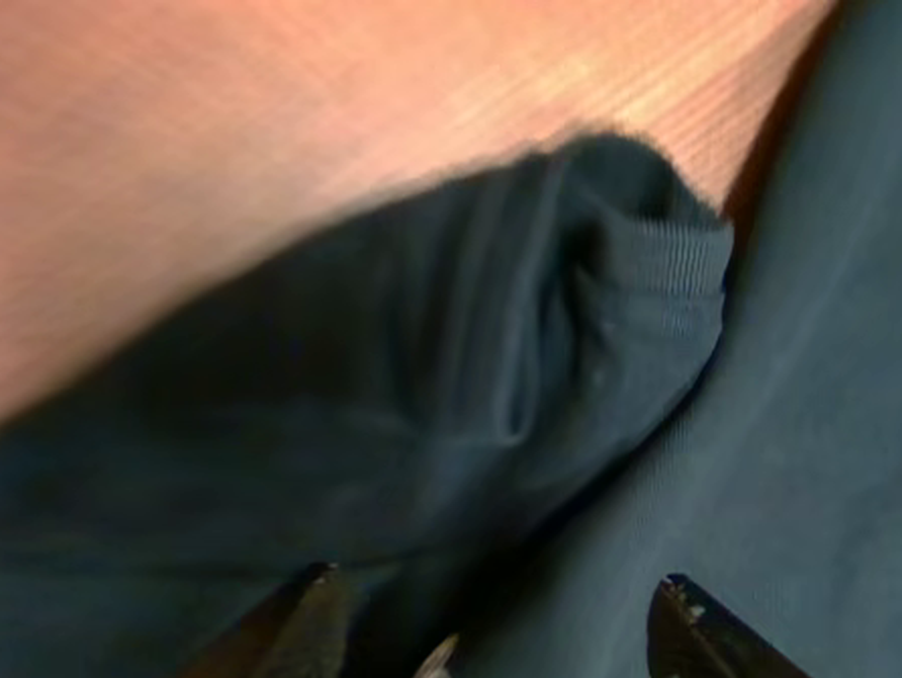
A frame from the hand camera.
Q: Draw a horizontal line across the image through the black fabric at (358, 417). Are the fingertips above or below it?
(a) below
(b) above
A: a
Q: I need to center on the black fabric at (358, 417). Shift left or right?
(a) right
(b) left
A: b
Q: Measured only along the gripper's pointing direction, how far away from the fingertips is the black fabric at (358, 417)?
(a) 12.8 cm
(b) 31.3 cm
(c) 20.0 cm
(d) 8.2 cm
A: d
